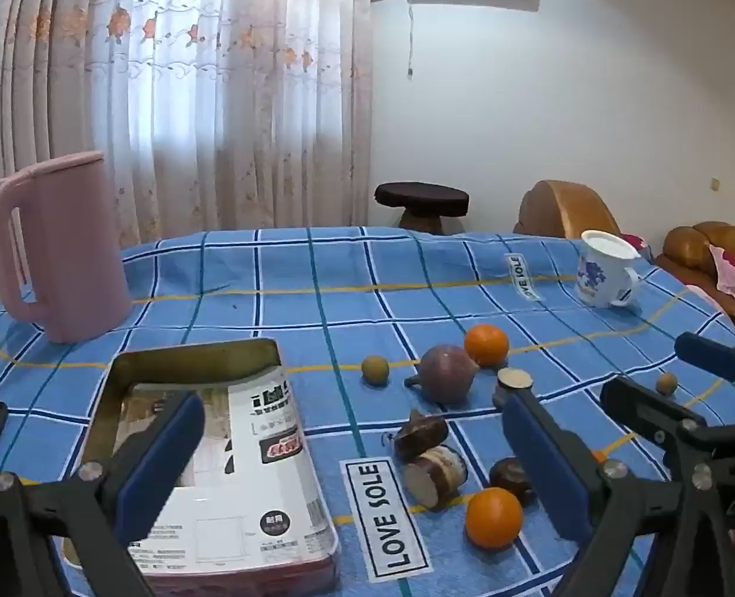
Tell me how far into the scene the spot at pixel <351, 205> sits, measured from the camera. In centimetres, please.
~245.4 centimetres

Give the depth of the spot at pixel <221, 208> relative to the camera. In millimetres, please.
~1376 millimetres

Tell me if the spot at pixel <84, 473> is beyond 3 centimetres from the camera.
Yep

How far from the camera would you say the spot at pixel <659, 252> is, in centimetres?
~210.4 centimetres

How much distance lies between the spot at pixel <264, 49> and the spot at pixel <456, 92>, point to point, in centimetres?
~151.0 centimetres

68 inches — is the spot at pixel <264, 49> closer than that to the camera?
Yep

